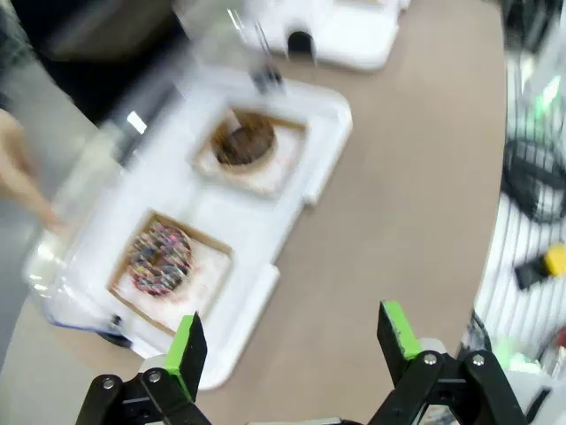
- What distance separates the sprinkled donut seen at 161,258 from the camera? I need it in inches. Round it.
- 15 inches
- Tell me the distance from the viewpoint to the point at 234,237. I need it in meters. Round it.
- 0.41 meters
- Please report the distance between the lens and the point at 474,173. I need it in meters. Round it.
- 0.42 meters
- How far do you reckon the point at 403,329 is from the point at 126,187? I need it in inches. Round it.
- 18 inches
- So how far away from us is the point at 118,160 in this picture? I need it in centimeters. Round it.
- 27 centimeters
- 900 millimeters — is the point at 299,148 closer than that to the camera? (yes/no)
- Yes
